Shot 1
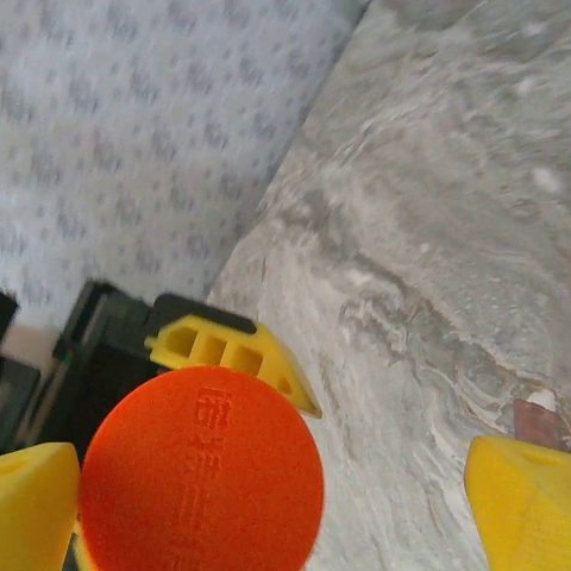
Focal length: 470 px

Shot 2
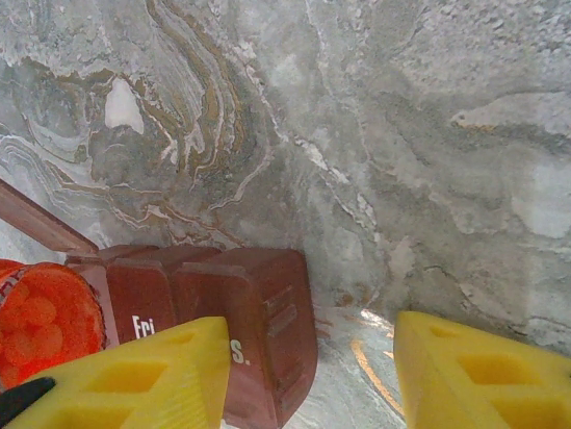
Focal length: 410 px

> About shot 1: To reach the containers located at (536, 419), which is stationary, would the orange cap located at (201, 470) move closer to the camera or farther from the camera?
farther
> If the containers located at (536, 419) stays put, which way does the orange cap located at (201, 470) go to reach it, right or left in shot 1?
right
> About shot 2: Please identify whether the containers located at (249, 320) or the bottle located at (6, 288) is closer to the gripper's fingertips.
the containers
